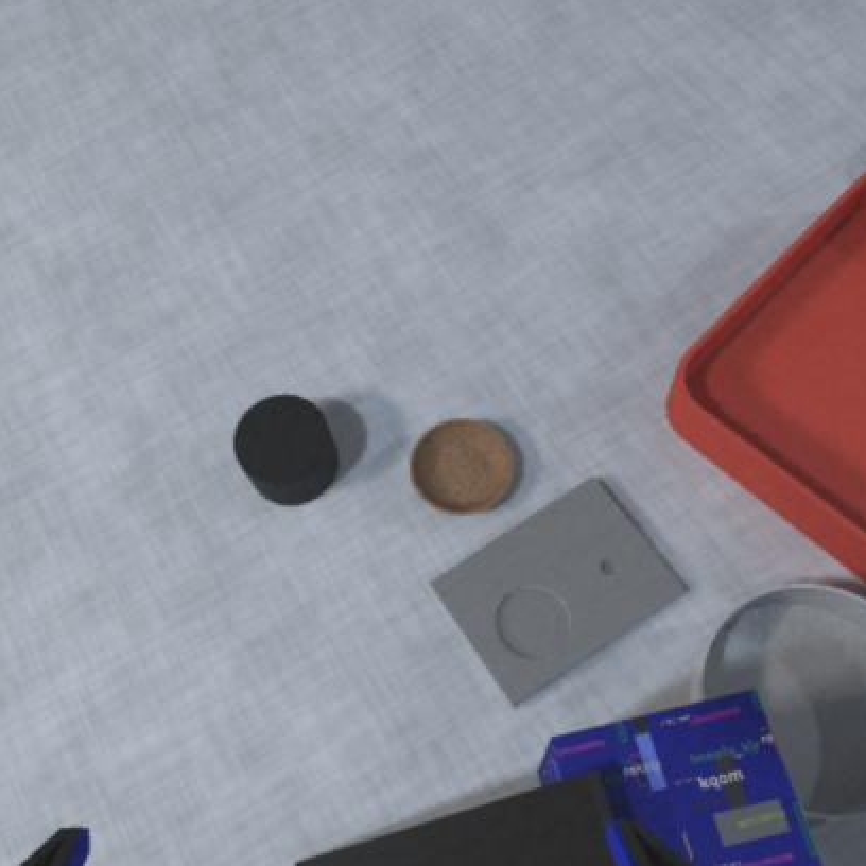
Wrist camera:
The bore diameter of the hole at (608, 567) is 9 millimetres.
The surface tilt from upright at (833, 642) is 90 deg.
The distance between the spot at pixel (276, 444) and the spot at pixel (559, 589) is 182 millimetres.
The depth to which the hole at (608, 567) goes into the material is 7 millimetres.
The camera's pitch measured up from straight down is 23 deg.
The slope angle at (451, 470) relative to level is 0 deg.
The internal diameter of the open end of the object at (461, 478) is 57 millimetres.
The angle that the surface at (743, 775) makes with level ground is 0 deg.
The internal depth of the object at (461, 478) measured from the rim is 13 millimetres.
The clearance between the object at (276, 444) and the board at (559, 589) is 88 millimetres.
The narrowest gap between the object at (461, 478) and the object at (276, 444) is 46 millimetres.
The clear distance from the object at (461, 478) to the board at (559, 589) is 17 millimetres.
